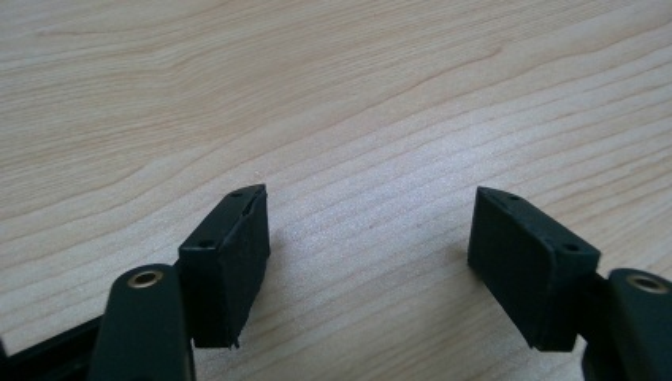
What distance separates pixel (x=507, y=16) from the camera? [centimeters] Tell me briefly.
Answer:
Looking through the camera, pixel (x=507, y=16) is about 16.7 cm away.
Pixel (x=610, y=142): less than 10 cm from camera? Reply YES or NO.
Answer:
NO.
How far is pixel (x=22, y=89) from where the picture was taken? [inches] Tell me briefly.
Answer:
Pixel (x=22, y=89) appears at a camera distance of 5.6 in.
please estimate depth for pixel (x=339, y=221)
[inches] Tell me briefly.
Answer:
The estimated depth of pixel (x=339, y=221) from the camera is 4.4 in.
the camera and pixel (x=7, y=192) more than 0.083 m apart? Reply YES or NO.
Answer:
YES.
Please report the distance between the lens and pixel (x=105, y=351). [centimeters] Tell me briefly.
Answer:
In this image, the depth of pixel (x=105, y=351) is roughly 5.0 cm.
